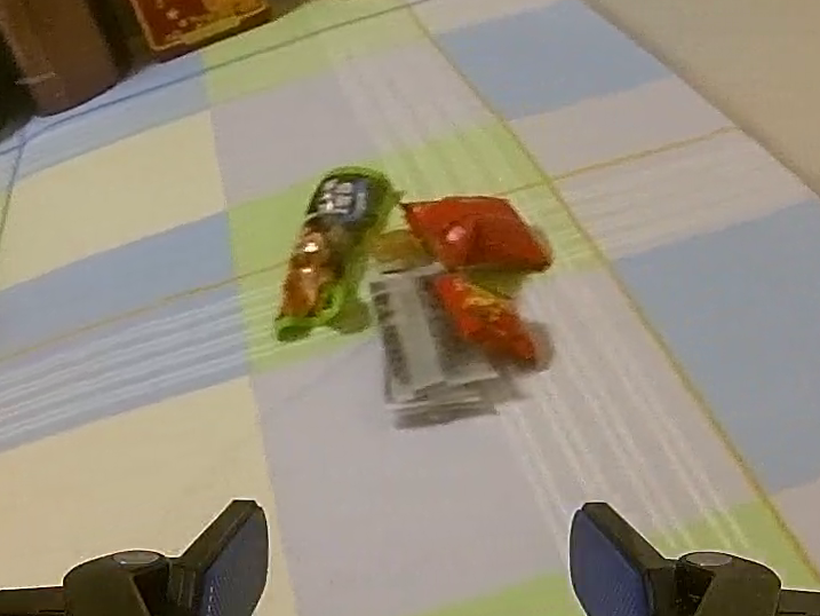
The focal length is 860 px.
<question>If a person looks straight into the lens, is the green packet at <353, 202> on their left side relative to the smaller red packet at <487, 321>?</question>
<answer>no</answer>
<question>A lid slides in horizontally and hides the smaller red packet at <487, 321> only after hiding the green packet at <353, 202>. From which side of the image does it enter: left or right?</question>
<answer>left</answer>
